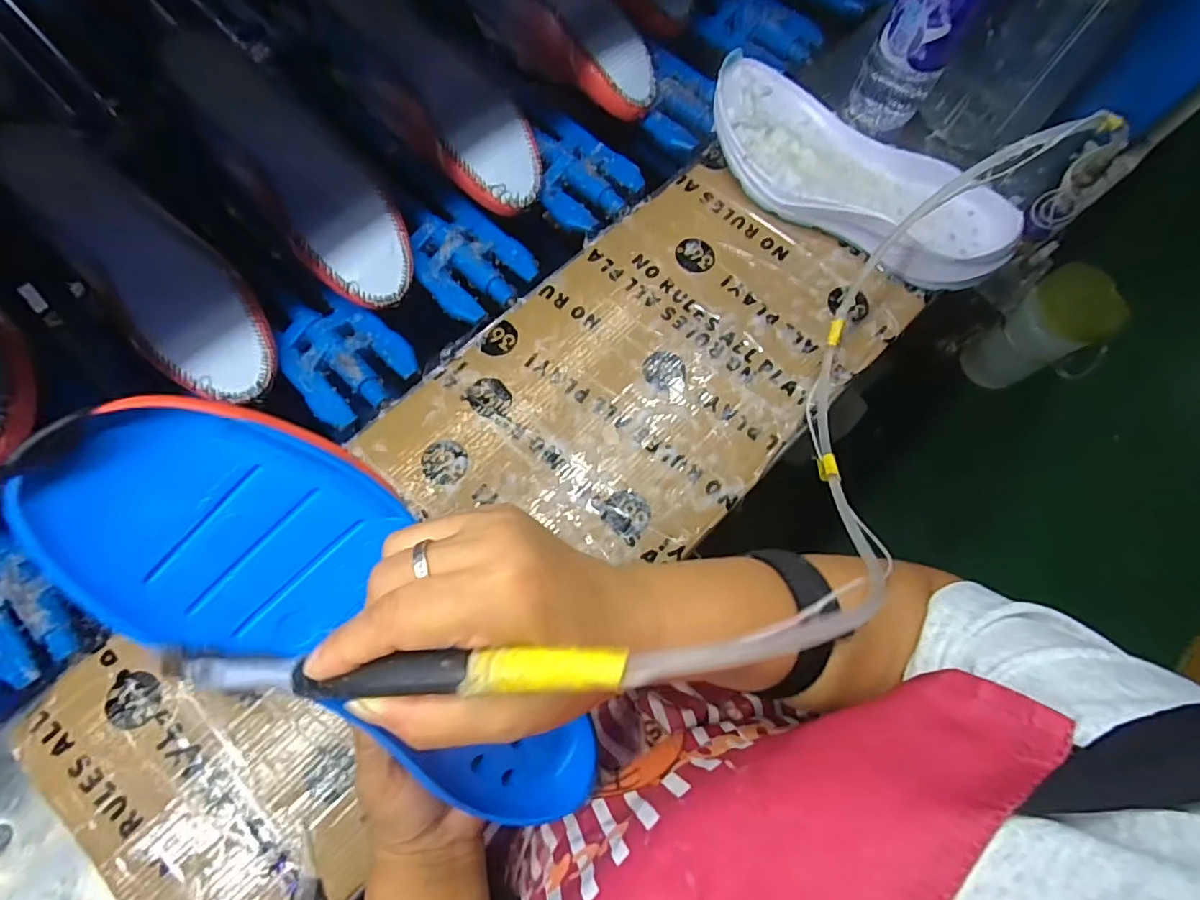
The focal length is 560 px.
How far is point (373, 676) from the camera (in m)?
0.18
